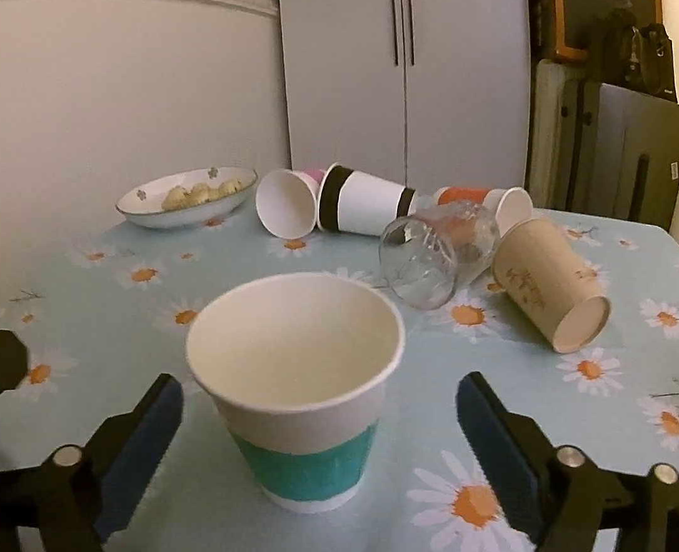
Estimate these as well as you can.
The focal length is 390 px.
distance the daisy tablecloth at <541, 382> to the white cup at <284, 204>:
0.303 m.
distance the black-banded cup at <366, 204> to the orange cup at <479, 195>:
0.112 m.
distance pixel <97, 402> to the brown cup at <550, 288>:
0.308 m.
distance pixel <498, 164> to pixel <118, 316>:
1.497 m.
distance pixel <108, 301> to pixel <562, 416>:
0.376 m.
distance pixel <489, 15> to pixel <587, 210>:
0.838 m.
